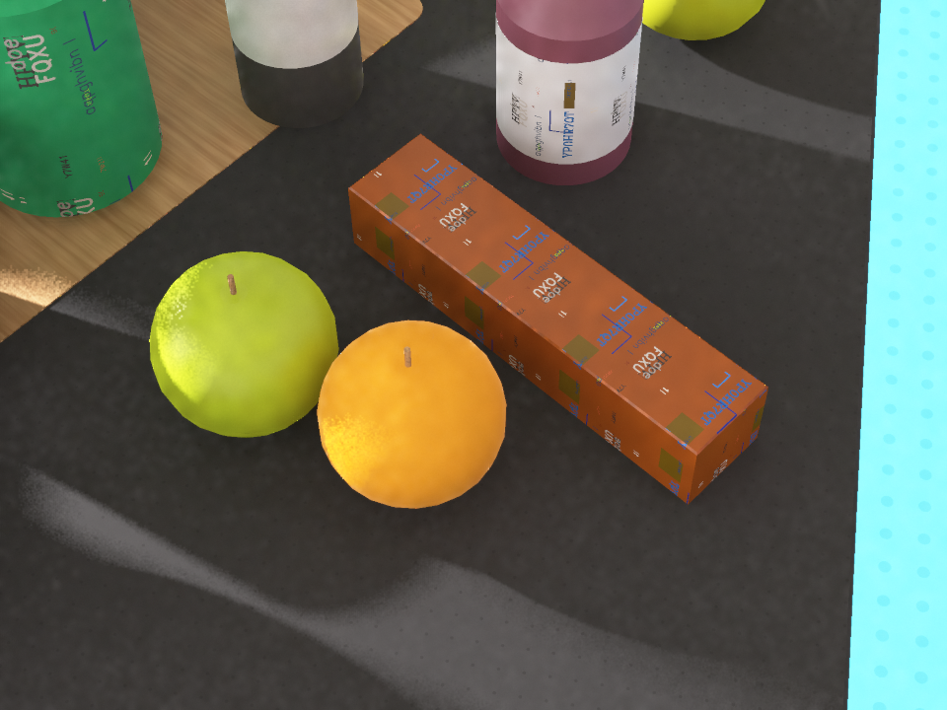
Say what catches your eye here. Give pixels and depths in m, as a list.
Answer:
- box (558, 317): 0.697 m

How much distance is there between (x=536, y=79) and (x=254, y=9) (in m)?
0.130

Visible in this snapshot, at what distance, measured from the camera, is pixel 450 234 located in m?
0.723

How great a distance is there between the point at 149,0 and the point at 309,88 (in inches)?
5.01

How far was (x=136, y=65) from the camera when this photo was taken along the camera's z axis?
29.34 inches

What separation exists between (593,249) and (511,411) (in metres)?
0.095

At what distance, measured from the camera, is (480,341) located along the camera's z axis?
0.738 metres

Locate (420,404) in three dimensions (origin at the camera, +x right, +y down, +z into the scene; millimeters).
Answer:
(-20, 19, 641)

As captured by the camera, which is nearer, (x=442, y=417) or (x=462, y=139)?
(x=442, y=417)

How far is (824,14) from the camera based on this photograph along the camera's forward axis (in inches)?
33.57

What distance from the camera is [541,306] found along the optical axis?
0.701 m

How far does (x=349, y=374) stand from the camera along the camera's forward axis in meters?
0.653

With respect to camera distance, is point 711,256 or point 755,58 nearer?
point 711,256

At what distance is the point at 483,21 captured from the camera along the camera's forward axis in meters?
0.853

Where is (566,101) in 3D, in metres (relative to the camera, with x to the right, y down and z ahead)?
(0.041, -0.111, 0.744)

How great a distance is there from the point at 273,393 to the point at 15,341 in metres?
0.144

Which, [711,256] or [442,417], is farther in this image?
[711,256]

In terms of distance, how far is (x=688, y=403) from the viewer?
672 mm
